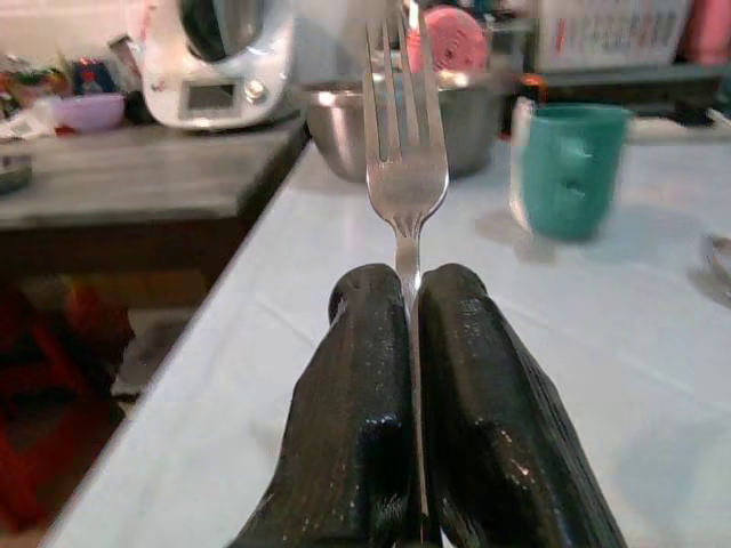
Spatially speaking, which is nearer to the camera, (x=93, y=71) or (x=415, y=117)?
(x=415, y=117)

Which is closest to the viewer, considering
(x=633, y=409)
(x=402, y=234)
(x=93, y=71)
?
(x=402, y=234)

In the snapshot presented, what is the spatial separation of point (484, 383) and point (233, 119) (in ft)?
2.897

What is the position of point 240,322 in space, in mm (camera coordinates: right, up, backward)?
(-78, -35, -290)

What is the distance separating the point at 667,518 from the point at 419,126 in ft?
0.524

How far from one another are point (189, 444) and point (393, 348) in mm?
170

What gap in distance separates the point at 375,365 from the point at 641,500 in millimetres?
161

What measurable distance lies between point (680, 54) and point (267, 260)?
82.5 cm

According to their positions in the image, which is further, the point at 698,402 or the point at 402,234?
the point at 698,402

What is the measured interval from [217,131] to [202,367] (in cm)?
74.4

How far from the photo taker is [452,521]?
2.58 inches

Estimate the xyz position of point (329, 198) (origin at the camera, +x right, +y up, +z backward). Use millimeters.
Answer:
(-39, 76, -512)

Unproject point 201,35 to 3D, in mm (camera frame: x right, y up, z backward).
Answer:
(-295, 419, -839)

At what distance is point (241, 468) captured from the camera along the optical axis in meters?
0.188

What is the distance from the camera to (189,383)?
0.788ft

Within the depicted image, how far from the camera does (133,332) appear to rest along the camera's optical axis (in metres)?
1.232

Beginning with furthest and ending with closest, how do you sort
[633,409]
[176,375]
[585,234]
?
[585,234] → [176,375] → [633,409]

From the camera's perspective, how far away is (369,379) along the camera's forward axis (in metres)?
0.061

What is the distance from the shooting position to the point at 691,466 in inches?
7.08

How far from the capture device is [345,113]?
49.7 centimetres

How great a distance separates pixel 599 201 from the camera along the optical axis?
34.0cm

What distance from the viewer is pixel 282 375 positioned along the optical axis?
0.241 meters

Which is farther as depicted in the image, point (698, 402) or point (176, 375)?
point (176, 375)
